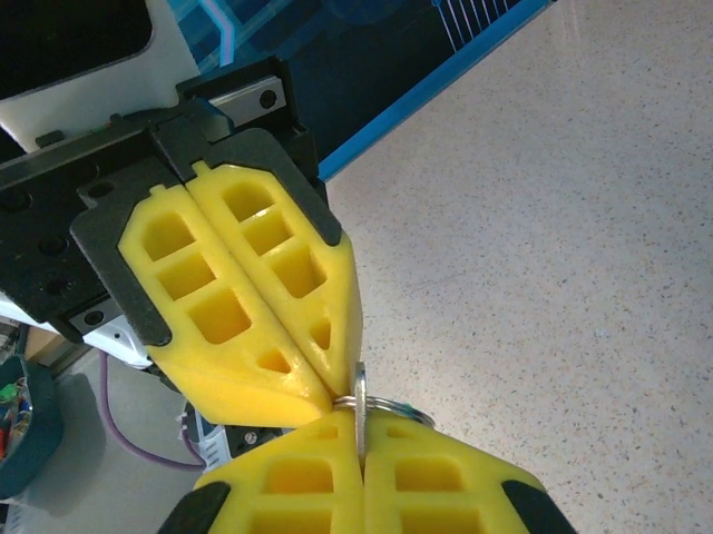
Guess how far pixel (615, 240) is from the lens.

44 centimetres

Which of these is closer to the viewer: pixel (623, 183) or pixel (426, 486)?

Pixel (426, 486)

How long would a straight line from pixel (623, 183) to pixel (388, 320) be?

30 centimetres

If I'm looking through this camera, how far away is pixel (411, 397)?

46 centimetres

